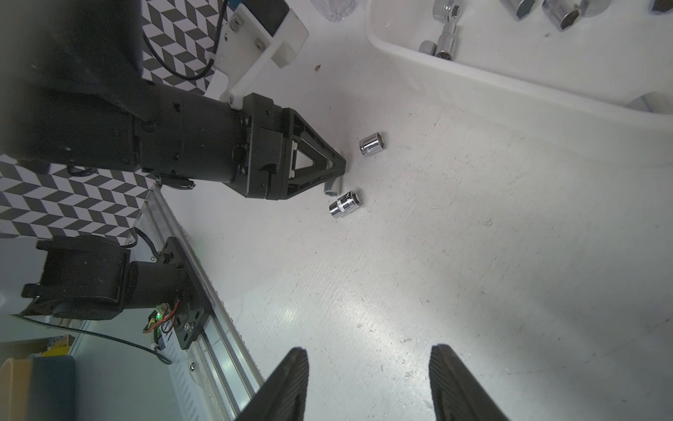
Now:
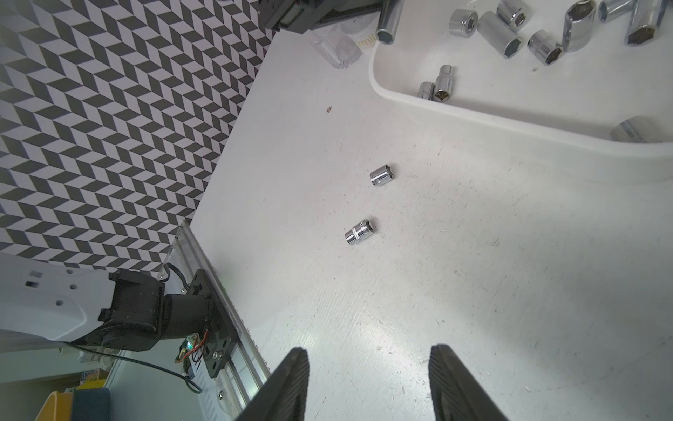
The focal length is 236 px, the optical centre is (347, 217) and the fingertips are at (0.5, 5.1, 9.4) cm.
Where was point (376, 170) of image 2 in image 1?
[366, 138]
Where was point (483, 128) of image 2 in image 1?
[489, 93]
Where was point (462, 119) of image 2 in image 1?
[466, 79]
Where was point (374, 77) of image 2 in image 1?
[370, 24]
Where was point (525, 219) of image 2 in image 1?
[522, 199]
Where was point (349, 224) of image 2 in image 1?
[334, 195]
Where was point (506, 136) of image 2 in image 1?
[513, 101]
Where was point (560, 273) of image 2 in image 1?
[552, 257]
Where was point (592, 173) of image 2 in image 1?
[600, 151]
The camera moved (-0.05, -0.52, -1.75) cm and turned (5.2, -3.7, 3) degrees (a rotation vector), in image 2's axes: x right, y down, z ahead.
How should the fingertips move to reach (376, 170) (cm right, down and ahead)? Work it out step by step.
Match in image 1: (366, 138)
Lens distortion: small, but non-square pixels can throw off triangulation
Estimated depth ≈ 25.2 cm
Right of the camera ≈ 3.1 cm
Down from the camera ≈ -4.7 cm
From the fingertips = (right, down, depth) - fingertips = (3.1, -4.7, 25.2) - (0.5, 5.1, 9.4) = (2.6, -9.8, 15.8) cm
Between the fingers? no
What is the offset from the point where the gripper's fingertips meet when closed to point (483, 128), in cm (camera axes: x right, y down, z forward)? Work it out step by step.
Match in image 1: (489, 93)
Lens distortion: small
Without the rotation = (489, 93) rotated by (-5.2, 3.7, -3) degrees = (497, 107)
Shift in y = 107 - 128 = -21 px
Pixels from centre = 107 - 217 = -110 px
Depth = (focal length · move down - pixels from centre · move ahead) / shift = (236 · (-0.52) - (-110) · (-1.75)) / (-21) = (-122.72 - 192.5) / (-21) = -315.22 / (-21) = 15.0 cm
Right of the camera ≈ 8.6 cm
Down from the camera ≈ -5.3 cm
From the fingertips = (right, down, depth) - fingertips = (8.6, -5.3, 15.0) - (0.5, 5.1, 9.4) = (8.1, -10.4, 5.6) cm
Between the fingers? no
